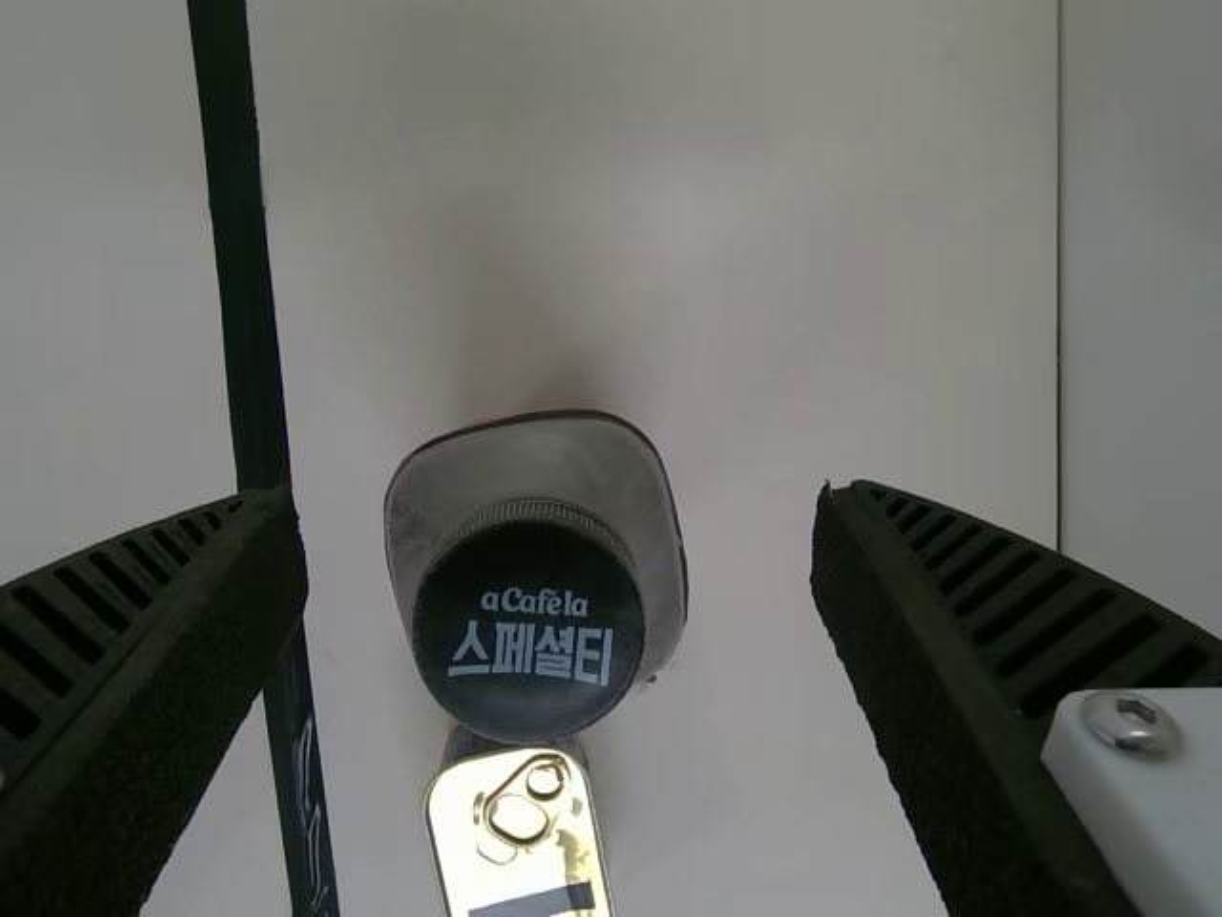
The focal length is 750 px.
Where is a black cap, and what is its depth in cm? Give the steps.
Pixel: (527, 621)
Edge pixels: (528, 501), (528, 740)
Span in the image = 740 - 501 = 239 px
Real span ≈ 4.0 cm
Distance = focal length * real span / span in the image = 750 * 4.0 / 239 = 12.6 cm
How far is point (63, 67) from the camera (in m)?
0.26
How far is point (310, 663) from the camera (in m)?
0.29
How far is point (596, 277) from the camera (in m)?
0.28
